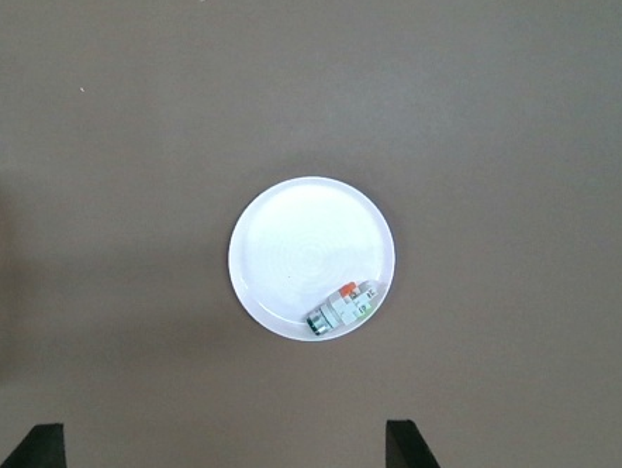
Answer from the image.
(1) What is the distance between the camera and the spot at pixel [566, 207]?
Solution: 25.0in
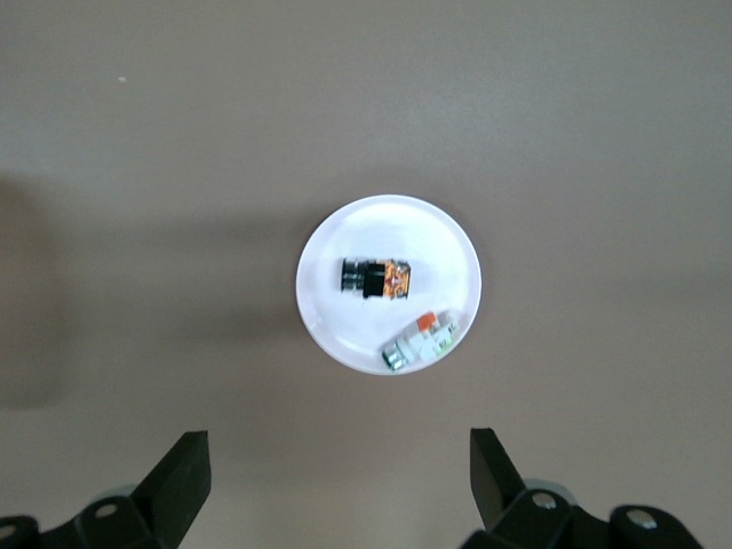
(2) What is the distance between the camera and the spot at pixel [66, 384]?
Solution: 19.0in
